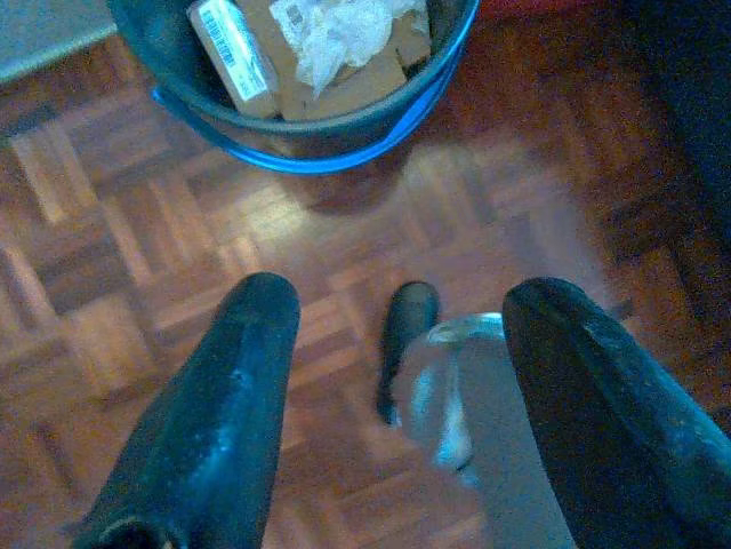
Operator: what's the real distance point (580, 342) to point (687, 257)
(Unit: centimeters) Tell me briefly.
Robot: The segment joining point (580, 342) and point (687, 257) has a length of 69.5 centimetres.
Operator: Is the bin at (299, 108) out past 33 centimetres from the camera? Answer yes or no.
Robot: Yes
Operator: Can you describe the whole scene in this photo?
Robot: The camera looks down at a brown patterned wooden floor, with two dark gripper fingers reaching in from the bottom. At the top is a dark round container with a bright blue handle, holding brown and white items that look like discarded packaging. A greyish, shiny-edged object is partly visible near the right finger.
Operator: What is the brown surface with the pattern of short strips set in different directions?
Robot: It is a wooden parquet floor.
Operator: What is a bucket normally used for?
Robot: A bucket is normally used for holding or carrying things such as water or rubbish.
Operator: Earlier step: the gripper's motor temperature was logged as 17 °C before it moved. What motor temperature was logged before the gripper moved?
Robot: 17 °C
